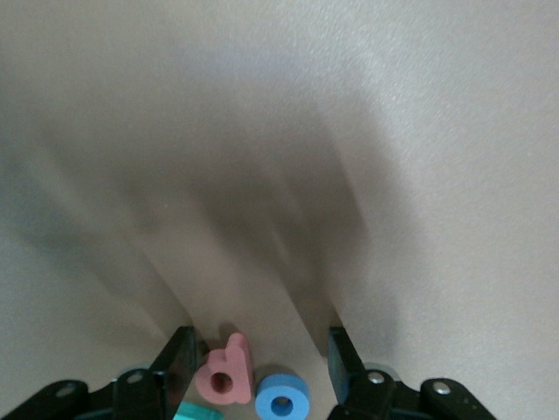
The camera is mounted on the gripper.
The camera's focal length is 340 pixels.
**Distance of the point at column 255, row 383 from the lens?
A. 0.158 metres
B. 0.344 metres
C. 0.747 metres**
A

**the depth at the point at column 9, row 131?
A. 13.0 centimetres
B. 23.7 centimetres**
A

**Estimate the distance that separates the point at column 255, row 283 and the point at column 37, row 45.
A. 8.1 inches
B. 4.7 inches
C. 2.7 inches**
B

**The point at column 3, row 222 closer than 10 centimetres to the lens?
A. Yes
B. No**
B

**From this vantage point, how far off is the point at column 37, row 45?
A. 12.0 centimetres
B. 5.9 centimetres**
A

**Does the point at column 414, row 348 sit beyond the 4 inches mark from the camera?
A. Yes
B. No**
A

